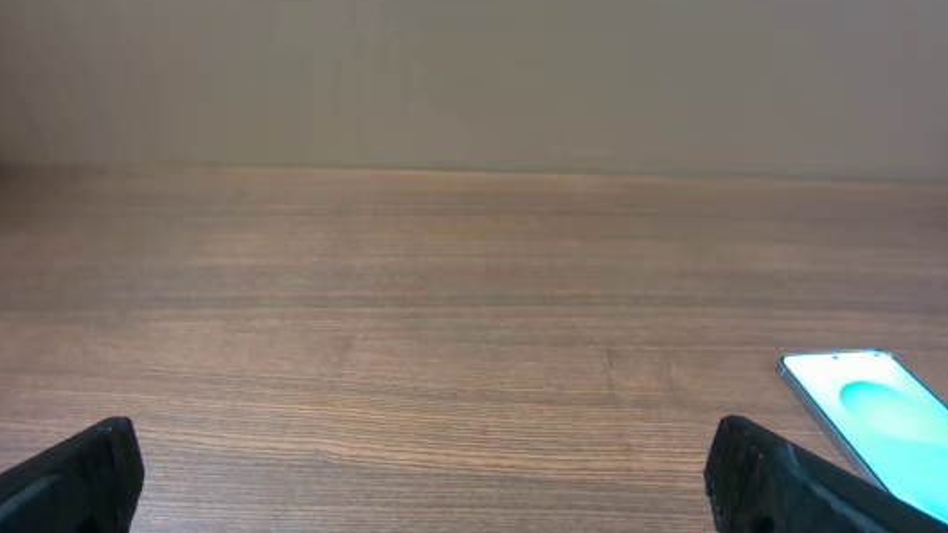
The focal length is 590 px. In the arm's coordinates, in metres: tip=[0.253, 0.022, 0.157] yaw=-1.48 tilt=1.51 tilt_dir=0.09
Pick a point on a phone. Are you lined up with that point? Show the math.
Phone: pixel (905, 440)
Spot straight below the gripper: below the picture
Offset right in the picture ≈ 0.246 m
Offset up in the picture ≈ 0.142 m
Picture right, in the arm's axes = (cos(yaw), sin(yaw)) = (cos(-1.48), sin(-1.48)) = (0.091, -0.996)
Picture up, in the arm's axes = (-sin(yaw), cos(yaw)) = (0.996, 0.091)
Move = offset right · picture right + offset up · picture up = 0.246 · (0.091, -0.996) + 0.142 · (0.996, 0.091) = (0.164, -0.232) m
Target = tip + move = (0.253, 0.022) + (0.164, -0.232) = (0.417, -0.210) m
Distance to move = √(0.164² + (-0.232)²) = 0.284 m
Lined up (within 0.02 m)? 0.284 ≥ 0.02, so no
